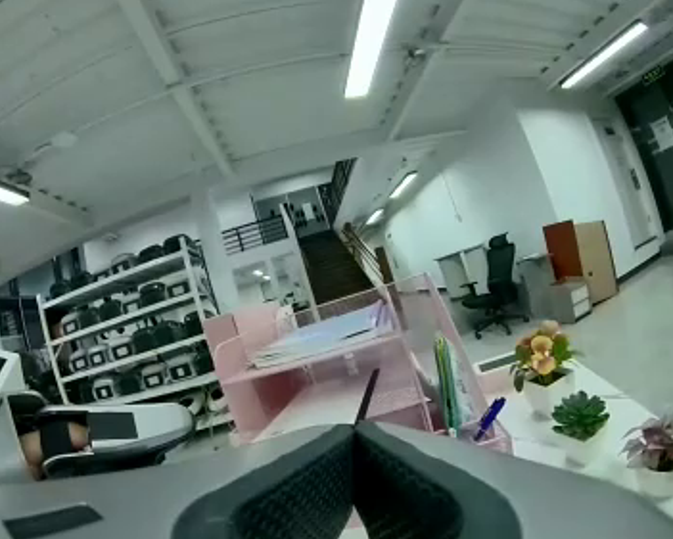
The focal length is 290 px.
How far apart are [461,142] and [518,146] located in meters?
0.97

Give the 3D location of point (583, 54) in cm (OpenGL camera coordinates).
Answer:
(267.4, 244.0, -213.1)

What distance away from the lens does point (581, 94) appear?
2978mm

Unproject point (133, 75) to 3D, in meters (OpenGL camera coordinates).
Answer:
(-1.476, 1.386, -1.655)

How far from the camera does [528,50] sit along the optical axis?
7.632ft

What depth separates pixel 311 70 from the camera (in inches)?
88.82

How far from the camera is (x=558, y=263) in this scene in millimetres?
2724

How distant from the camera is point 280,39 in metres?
1.83

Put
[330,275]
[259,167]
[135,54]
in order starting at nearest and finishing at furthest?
[135,54] < [259,167] < [330,275]

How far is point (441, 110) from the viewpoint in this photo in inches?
131.56

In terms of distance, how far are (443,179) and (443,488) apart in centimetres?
475.1

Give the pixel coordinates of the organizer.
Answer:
(326, 363)

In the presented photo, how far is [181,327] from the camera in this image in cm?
285.1

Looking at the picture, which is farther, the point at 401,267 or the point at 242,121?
the point at 401,267

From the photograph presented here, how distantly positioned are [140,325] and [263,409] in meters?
3.41

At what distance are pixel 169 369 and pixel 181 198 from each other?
6.512 ft

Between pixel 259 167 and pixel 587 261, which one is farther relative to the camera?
pixel 259 167

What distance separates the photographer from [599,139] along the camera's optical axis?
115.29 inches
